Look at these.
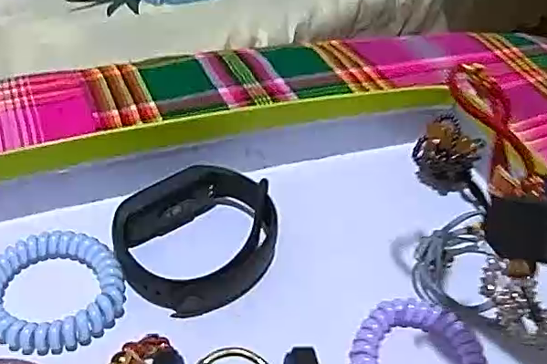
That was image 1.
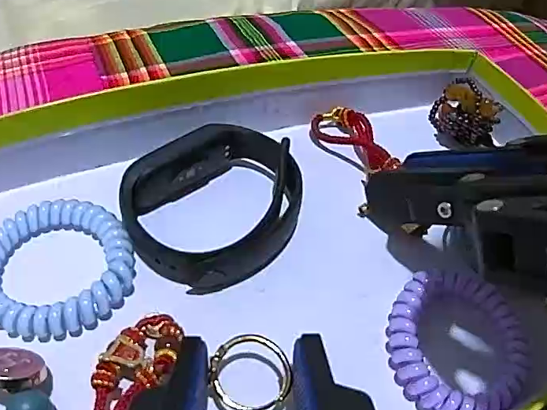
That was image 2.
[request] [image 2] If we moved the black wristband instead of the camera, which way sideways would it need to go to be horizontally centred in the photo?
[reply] Right
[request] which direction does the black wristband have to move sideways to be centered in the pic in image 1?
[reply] Right
